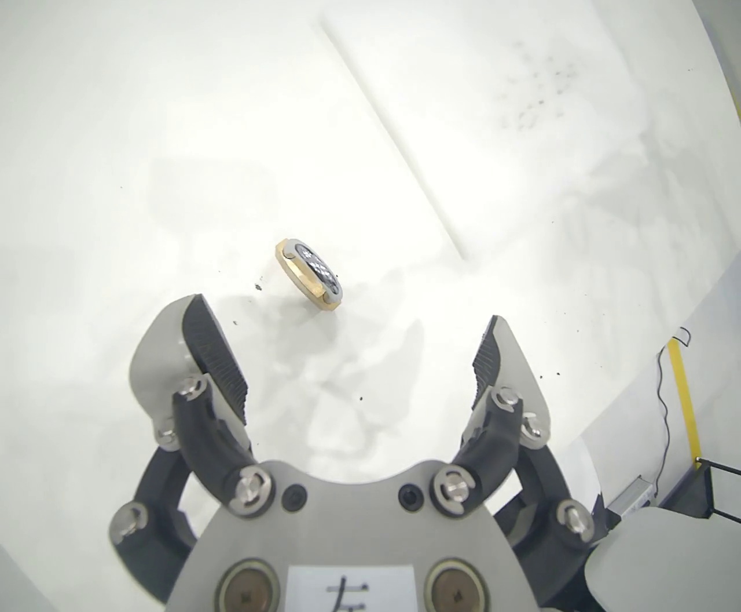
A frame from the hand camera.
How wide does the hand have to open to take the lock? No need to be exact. 21 millimeters.
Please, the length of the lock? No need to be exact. 46 millimeters.
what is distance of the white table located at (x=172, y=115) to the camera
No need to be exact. 154 millimeters.
